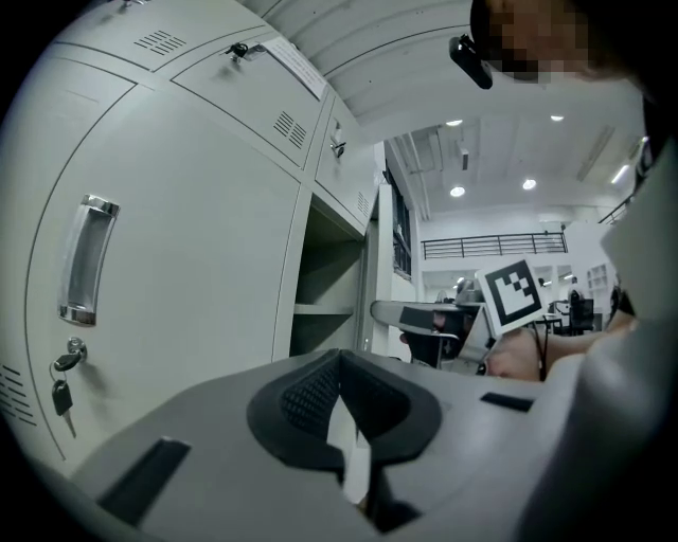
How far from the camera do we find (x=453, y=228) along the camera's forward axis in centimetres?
524.3

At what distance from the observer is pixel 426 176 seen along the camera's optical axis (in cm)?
447.4

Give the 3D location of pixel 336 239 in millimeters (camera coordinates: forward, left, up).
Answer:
(509, 7, 101)

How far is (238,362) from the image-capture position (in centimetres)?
16.1

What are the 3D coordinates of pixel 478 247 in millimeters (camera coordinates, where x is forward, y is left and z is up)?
(4694, -5069, 865)

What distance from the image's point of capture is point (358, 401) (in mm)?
81

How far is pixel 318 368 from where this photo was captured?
0.263ft

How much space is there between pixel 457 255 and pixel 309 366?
670.0cm

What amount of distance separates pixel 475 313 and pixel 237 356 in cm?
27.1

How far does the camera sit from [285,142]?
0.229m

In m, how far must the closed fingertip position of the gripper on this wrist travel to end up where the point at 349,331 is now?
0.412

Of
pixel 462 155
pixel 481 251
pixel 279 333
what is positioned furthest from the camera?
pixel 481 251

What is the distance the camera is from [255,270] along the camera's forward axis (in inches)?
7.57

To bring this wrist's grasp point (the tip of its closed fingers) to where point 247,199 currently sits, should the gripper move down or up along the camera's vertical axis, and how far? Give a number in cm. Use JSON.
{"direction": "up", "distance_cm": 14.6}

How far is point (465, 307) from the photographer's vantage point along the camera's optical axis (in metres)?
0.142

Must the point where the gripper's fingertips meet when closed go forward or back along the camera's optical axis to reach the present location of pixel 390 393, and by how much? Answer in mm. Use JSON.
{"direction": "back", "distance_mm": 48}

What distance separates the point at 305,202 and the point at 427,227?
6827 millimetres

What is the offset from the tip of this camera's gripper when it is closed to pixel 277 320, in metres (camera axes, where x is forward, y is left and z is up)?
(0.104, 0.095, -0.017)

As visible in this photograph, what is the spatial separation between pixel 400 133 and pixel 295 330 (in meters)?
1.768

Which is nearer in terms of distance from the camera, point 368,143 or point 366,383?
point 366,383

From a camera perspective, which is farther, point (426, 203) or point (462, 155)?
point (426, 203)

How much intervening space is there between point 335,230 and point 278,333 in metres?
0.305

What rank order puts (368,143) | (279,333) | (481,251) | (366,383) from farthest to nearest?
(481,251) → (368,143) → (279,333) → (366,383)

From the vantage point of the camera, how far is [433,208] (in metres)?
5.582

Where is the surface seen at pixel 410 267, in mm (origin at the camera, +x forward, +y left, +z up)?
(5077, -2404, 122)

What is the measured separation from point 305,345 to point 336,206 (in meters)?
0.517

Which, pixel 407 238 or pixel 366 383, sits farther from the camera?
pixel 407 238
